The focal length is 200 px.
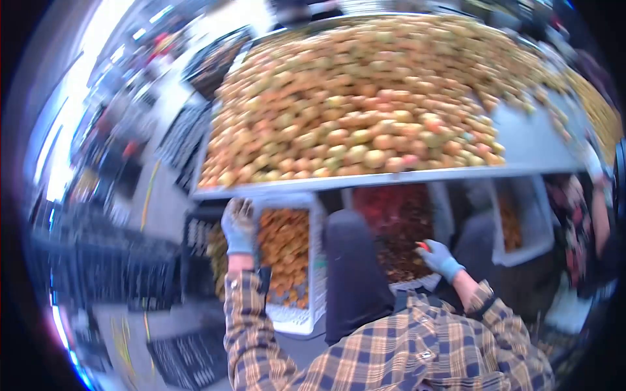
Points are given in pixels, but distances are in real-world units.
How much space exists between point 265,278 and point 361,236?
0.823 ft

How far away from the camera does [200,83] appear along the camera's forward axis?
90.4 centimetres

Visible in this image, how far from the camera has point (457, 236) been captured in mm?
466

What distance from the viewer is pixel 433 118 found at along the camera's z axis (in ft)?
1.559

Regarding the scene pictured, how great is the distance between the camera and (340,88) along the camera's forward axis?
0.576m

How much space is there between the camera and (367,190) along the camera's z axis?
0.775 metres

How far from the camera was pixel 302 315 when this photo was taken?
2.328 feet

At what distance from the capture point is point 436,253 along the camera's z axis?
1.397ft

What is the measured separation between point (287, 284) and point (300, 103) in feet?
2.520

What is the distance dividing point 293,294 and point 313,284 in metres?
0.305

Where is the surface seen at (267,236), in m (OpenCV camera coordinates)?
(-0.263, 0.218, 0.881)

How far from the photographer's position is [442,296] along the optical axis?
396mm

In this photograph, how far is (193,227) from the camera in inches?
33.12

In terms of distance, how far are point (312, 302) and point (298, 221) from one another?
0.389 metres

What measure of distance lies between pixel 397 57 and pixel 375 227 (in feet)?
2.137

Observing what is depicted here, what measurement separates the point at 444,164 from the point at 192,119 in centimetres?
101.0

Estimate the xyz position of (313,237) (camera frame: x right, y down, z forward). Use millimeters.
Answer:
(-39, 165, 666)

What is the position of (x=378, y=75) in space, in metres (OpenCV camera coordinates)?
(0.170, -0.362, 0.546)
